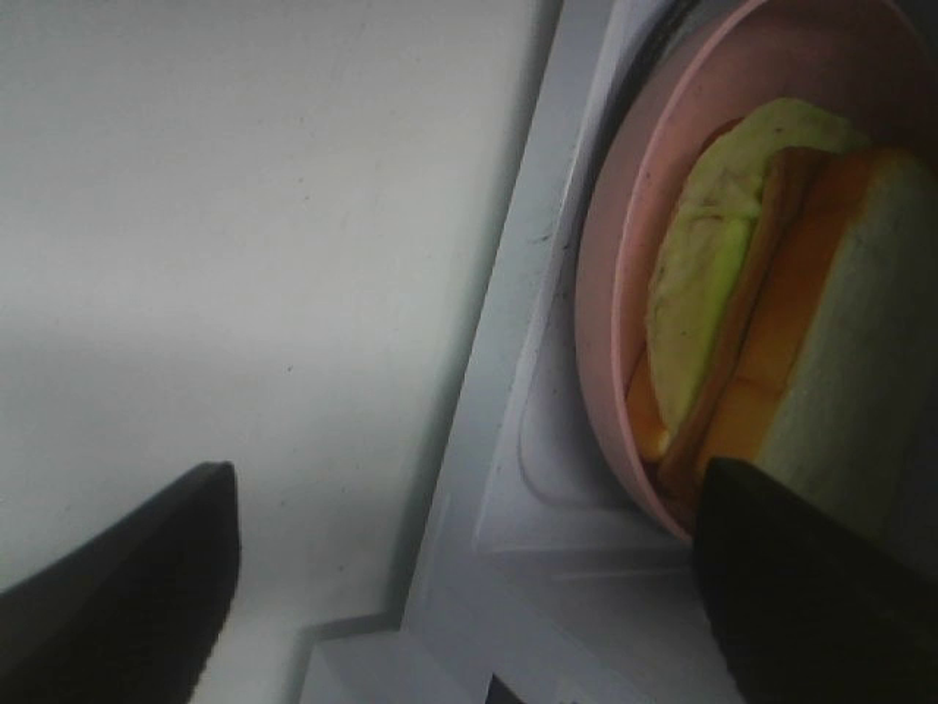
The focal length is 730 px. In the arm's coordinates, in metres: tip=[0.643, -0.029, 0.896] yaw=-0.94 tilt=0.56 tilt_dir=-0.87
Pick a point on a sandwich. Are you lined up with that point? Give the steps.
Sandwich: at (764, 324)
Where the gripper would land: (221, 297)
Offset right in the image ≈ 0.161 m
Offset up in the image ≈ -0.012 m
Image right, in the arm's axes = (cos(yaw), sin(yaw)) = (cos(-0.94), sin(-0.94)) = (0.590, -0.808)
Image up, in the arm's axes = (-sin(yaw), cos(yaw)) = (0.808, 0.590)
Move = offset right * image right + offset up * image up = 0.161 * (0.590, -0.808) + (-0.012) * (0.808, 0.590) = (0.085, -0.137) m
Goal = tip + move = (0.643, -0.029) + (0.085, -0.137) = (0.728, -0.166) m
Distance to move = sqrt(0.085^2 + (-0.137)^2) = 0.161 m
Lined up (within 0.02 m)? 0.161 >= 0.02, so no
